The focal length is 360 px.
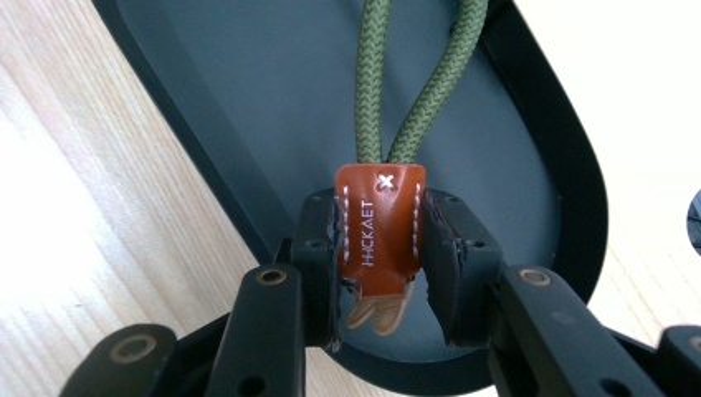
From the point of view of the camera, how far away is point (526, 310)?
0.06m

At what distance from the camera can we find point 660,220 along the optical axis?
203mm

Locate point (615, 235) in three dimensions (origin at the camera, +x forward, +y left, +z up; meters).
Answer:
(0.199, -0.149, -0.021)

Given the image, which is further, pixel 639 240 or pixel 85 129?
pixel 639 240

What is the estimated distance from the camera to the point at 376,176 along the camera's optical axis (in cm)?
9.3

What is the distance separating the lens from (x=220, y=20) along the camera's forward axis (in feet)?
0.56

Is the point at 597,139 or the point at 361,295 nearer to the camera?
the point at 361,295

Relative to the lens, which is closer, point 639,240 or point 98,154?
point 98,154

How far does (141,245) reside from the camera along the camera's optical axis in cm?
16.9

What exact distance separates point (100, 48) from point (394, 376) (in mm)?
205

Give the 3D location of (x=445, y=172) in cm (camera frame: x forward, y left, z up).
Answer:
(18.6, -4.9, 1.3)

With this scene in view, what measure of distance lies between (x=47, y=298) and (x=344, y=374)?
14.4cm

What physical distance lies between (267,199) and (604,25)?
0.677 feet

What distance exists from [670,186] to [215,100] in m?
0.25

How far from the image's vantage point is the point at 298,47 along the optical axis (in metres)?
0.18

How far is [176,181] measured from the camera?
17.1cm

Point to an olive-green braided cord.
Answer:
[438, 86]

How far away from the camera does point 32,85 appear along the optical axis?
0.16 m
